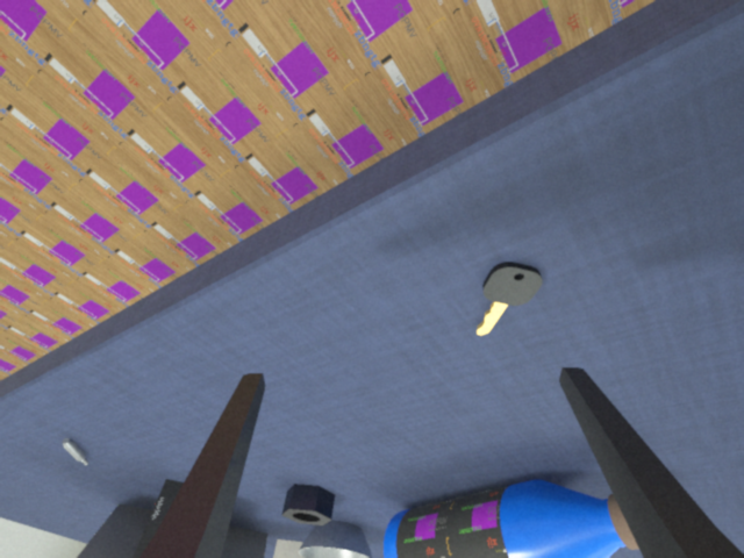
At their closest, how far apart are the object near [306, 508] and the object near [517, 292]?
24.7 centimeters
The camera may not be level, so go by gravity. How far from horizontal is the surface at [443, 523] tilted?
80°
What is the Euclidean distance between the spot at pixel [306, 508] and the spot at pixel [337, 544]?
8.6 centimeters
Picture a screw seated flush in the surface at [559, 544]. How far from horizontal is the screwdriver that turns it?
30°
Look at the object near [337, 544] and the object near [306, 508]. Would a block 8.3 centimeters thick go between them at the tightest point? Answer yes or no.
no
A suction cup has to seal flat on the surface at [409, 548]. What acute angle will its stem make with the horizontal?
12°
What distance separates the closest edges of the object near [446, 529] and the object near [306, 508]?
4.6 centimeters
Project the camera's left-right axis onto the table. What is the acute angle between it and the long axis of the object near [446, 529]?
49°
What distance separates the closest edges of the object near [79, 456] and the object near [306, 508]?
17.5 centimeters
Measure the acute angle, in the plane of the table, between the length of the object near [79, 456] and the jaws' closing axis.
82°
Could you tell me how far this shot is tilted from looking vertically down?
46°
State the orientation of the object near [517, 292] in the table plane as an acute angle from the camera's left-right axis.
78°
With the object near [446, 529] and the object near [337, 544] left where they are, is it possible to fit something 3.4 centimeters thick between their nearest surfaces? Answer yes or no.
yes
